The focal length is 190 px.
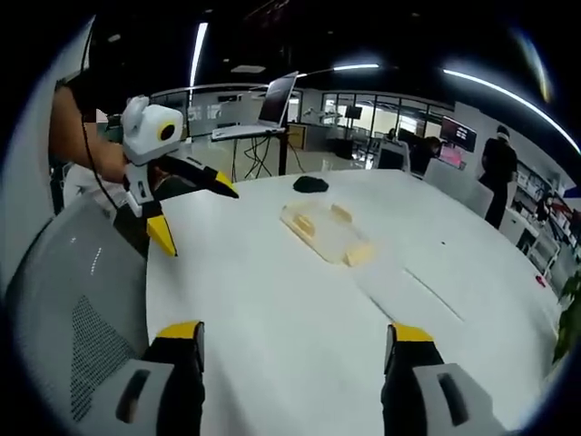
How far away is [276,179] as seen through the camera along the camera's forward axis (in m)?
0.599

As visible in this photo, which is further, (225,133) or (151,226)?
(225,133)

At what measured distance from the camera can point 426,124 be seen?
318.5 centimetres

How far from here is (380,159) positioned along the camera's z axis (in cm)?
313.5

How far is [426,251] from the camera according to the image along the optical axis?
33.2cm

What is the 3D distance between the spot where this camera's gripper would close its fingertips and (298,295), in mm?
119

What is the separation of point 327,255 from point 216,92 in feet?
19.237

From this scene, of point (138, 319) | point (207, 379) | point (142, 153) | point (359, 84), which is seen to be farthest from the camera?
point (359, 84)

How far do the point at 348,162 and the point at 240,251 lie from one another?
4142mm

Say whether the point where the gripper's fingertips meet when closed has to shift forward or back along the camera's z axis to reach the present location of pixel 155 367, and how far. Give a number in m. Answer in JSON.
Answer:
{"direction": "back", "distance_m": 0.074}

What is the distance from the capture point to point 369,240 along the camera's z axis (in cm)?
35.4

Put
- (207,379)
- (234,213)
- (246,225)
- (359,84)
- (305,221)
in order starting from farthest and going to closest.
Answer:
(359,84)
(234,213)
(246,225)
(305,221)
(207,379)

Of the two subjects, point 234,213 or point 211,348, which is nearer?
point 211,348

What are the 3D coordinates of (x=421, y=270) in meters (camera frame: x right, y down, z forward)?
(0.238, 0.070, 0.285)

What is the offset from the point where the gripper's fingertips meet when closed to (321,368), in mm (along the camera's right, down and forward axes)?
(21, 87, 34)

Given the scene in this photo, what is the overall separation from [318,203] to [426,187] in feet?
2.181

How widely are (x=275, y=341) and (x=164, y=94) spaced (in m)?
6.345

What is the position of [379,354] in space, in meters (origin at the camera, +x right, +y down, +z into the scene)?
(0.102, 0.142, 0.170)

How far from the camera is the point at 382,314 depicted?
217mm

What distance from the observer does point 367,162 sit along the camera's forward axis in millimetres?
4002

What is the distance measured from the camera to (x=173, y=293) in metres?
0.222

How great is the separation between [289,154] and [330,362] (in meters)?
4.054

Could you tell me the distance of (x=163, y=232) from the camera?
6.83 inches

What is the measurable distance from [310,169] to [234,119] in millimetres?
3046

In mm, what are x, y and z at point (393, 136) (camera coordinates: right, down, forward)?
(2452, -2289, 3696)

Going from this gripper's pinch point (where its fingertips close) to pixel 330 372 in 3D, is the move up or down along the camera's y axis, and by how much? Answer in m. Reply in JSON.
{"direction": "down", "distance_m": 0.091}

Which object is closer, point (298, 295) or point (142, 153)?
point (142, 153)
